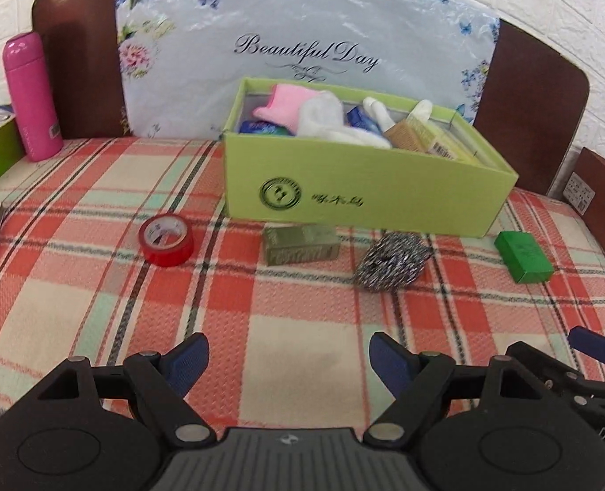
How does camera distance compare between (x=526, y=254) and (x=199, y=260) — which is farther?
(x=526, y=254)

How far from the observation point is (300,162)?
255 millimetres

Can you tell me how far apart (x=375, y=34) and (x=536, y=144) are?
12.04 inches

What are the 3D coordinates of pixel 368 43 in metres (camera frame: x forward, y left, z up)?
(0.335, -0.081, 0.242)

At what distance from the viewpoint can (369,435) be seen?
0.195ft

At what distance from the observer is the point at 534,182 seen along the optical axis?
17.76 inches

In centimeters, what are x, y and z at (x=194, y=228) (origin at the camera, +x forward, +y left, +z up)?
(28.2, 9.6, 1.6)

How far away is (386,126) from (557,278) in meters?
0.28

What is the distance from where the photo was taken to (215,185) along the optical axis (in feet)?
1.08

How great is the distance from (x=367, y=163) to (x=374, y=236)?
7.7 cm

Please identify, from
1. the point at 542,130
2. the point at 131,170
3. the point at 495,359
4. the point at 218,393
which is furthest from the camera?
the point at 542,130

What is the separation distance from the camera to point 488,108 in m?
0.38

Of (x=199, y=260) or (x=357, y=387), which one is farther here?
(x=199, y=260)

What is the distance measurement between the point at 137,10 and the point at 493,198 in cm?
45.8

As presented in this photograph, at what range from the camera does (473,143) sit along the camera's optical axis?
339 mm

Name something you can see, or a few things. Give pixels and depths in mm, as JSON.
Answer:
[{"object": "floral board", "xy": [293, 46], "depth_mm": 339}, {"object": "lime green box", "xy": [363, 187], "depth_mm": 276}, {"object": "red tape roll", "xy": [166, 240], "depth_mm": 253}, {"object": "olive block", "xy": [301, 244], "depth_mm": 256}, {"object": "pink bottle", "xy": [32, 98], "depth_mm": 297}, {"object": "steel wool scrubber", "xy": [391, 263], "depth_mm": 238}]

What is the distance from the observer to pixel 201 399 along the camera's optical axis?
180 millimetres

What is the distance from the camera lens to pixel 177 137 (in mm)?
420
